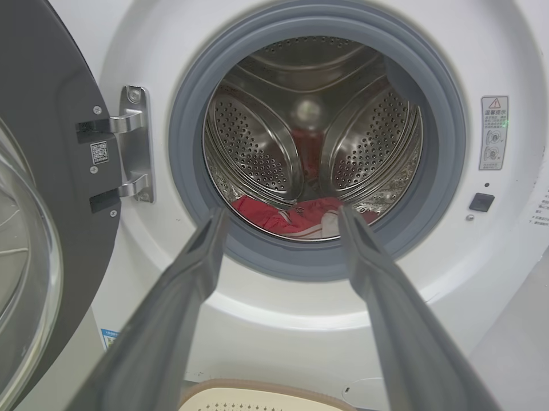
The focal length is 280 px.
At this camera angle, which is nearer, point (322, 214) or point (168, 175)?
point (168, 175)

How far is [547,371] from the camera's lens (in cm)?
66.6

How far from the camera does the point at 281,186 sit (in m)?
0.773

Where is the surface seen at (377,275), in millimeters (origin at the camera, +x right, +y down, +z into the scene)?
(27, 19, 74)

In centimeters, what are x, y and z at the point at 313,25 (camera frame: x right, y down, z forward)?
(3.7, -16.9, 25.8)

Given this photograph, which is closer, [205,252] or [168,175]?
[205,252]

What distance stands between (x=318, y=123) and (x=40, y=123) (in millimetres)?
553

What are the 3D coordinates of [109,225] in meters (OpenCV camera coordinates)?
(-0.181, 0.022, 0.319)

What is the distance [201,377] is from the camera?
52.9 cm

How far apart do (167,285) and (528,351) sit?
1034 mm

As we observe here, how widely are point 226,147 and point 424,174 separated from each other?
1.681 feet

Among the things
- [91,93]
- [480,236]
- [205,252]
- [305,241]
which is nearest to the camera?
[205,252]

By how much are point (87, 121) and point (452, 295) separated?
46.9 centimetres

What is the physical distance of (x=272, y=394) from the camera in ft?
1.448

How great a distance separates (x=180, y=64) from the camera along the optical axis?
0.292m

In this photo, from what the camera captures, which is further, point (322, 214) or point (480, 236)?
point (322, 214)

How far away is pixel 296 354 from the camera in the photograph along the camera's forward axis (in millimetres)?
470

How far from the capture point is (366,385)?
494 mm

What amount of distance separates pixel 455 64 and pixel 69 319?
47.3 cm

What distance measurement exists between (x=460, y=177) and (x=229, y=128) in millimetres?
543

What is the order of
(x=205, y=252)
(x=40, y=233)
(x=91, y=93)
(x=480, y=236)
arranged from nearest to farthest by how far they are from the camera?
(x=205, y=252) < (x=40, y=233) < (x=91, y=93) < (x=480, y=236)

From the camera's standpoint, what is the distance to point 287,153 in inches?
28.30

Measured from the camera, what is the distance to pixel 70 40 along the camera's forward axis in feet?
0.737
